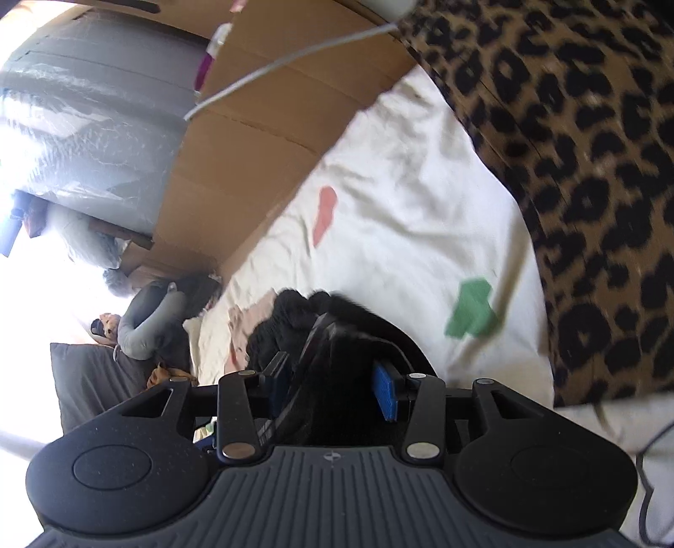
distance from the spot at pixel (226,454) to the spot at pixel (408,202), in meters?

0.235 m

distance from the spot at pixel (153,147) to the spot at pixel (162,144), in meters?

0.022 m

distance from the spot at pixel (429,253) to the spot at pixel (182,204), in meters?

0.569 m

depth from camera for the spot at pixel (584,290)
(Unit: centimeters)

10.7 cm

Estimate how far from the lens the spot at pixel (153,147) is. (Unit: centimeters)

49.8 cm

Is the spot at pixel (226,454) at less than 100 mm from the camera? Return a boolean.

True

